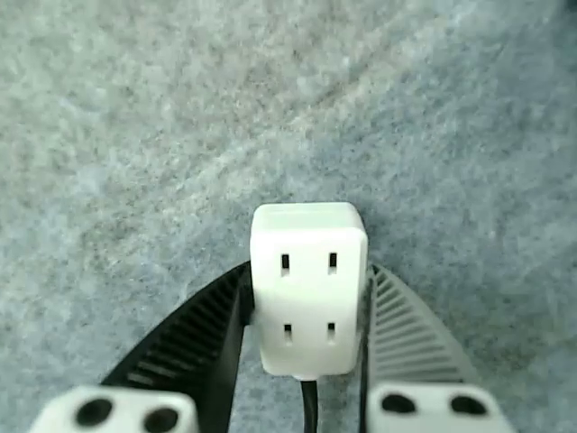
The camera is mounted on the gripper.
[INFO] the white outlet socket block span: 54 mm.
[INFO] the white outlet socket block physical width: 30 mm.
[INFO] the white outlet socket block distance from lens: 105 mm.
